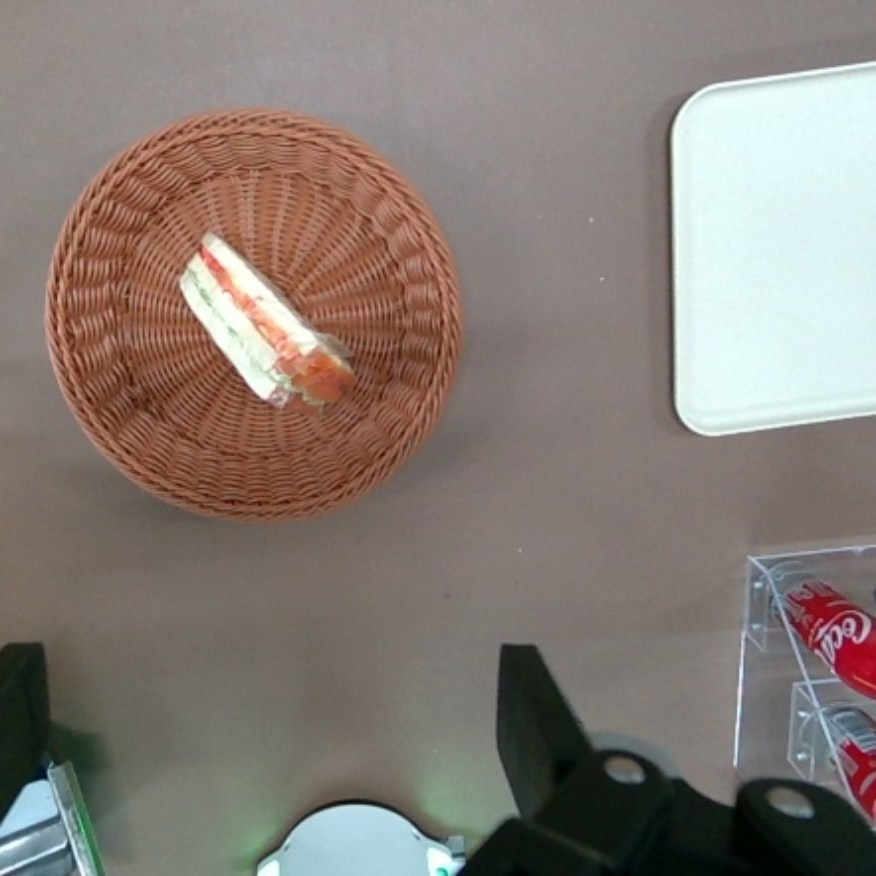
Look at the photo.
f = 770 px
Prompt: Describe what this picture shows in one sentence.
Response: A wrapped sandwich sits in a round wicker basket on a grey-brown surface, with a pale tray and red bottles in a clear rack to the right and parts of a robot gripper along the bottom.

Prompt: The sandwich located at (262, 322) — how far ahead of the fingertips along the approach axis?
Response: Approximately 0.345 m

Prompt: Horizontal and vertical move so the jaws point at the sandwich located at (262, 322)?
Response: 0.033 m left; 0.053 m up

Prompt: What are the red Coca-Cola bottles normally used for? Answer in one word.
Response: Drinking

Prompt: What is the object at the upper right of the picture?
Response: It is a pale, flat tray with rounded corners.

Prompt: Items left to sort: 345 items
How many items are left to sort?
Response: 345 items

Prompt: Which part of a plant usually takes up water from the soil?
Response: The roots

